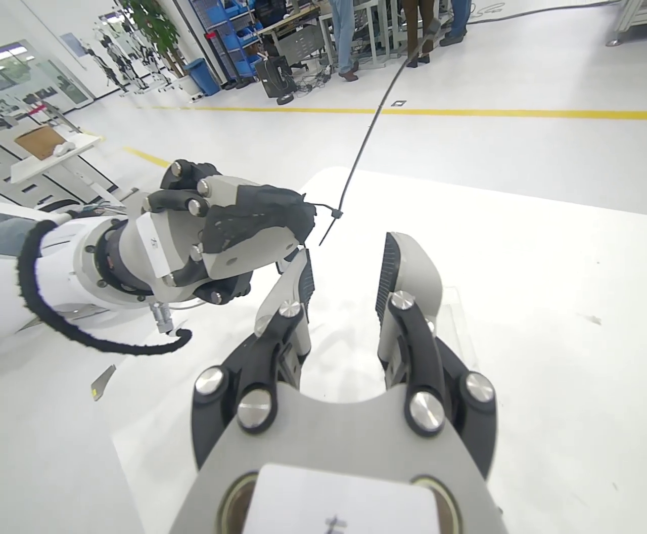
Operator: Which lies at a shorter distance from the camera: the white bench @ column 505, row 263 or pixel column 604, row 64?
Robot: That's the white bench @ column 505, row 263.
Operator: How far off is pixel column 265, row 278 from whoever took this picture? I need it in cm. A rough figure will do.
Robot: Depth: 40 centimeters.
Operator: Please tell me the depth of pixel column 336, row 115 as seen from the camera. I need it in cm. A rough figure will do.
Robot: I'd estimate 251 centimeters.
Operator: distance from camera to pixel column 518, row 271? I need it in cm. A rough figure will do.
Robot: Around 30 centimeters.
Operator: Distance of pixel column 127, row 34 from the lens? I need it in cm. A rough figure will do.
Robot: 419 centimeters or so.
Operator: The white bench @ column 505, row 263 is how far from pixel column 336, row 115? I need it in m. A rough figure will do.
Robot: That's roughly 2.69 meters.
